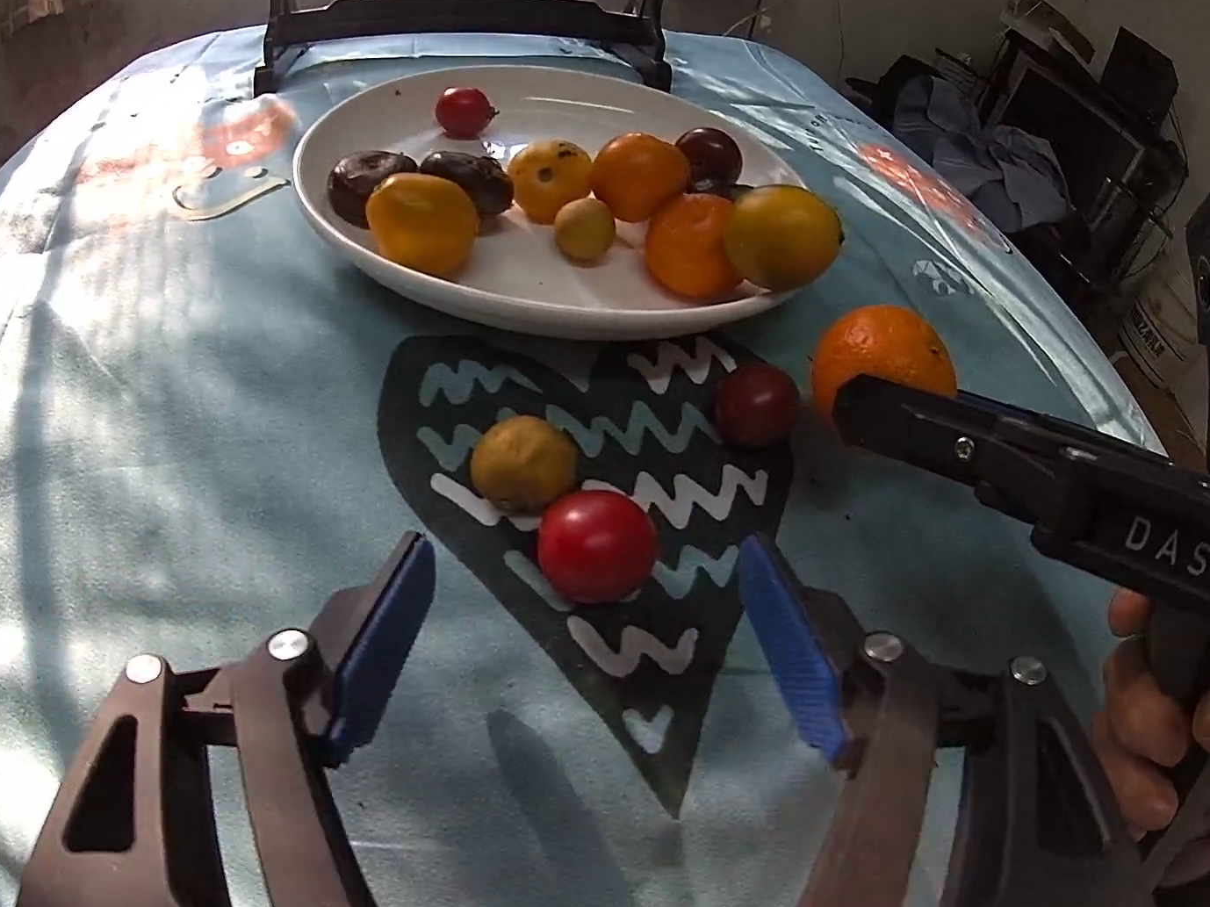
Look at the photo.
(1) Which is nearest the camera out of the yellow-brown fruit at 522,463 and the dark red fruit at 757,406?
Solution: The yellow-brown fruit.
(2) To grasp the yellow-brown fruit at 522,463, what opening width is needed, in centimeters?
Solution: ~2.9 cm.
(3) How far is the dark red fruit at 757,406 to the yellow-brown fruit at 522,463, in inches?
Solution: ~3.1 in.
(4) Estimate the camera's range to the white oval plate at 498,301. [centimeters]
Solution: ~15.5 cm.
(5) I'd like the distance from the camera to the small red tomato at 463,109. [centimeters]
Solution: ~26.7 cm.
